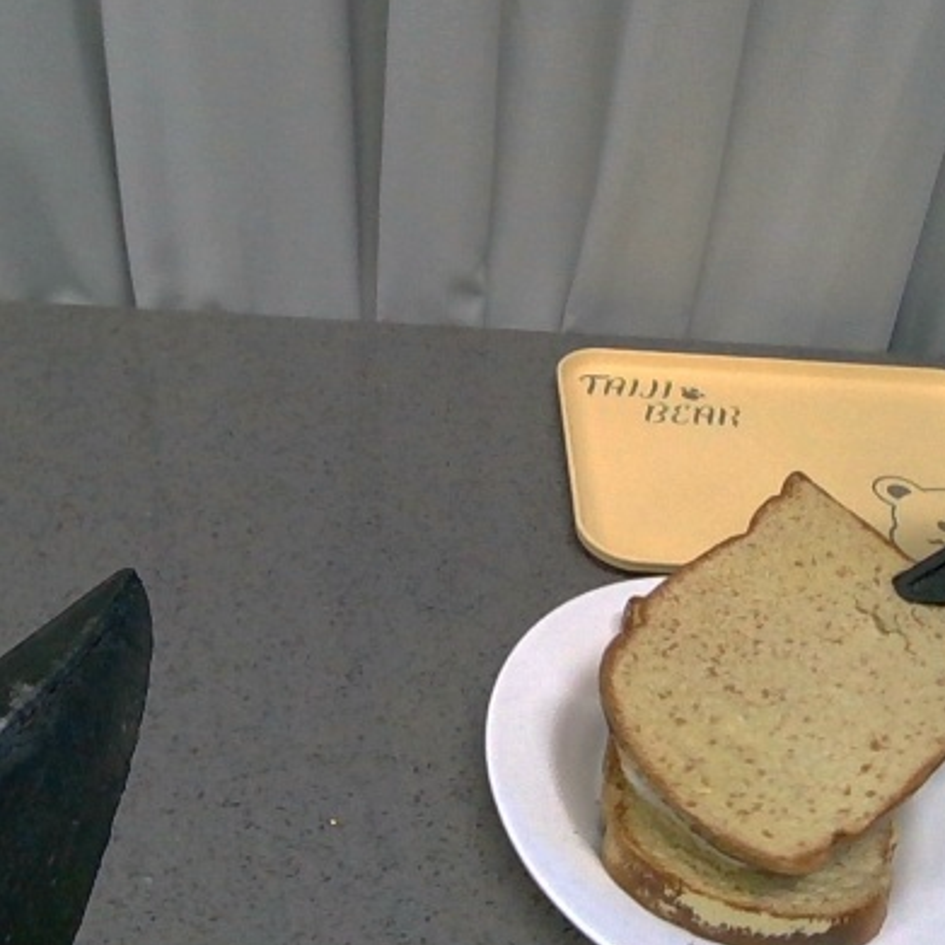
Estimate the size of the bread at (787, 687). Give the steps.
Real size ≈ 11.3 cm
Edges: (677, 572), (897, 803)
Apparent size = √((897 - 677)² + (803 - 572)²) = 319 px
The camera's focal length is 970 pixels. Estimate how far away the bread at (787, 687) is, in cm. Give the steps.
Distance from the camera = focal length × real size / apparent size = 970 × 11.3 / 319 = 34.4 cm
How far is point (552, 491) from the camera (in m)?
0.577
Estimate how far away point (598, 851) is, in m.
0.359
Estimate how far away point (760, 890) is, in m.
0.327
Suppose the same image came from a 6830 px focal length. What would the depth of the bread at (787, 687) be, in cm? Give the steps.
Distance from the camera = focal length × real size / apparent size = 6830 × 11.3 / 319 = 241.9 cm
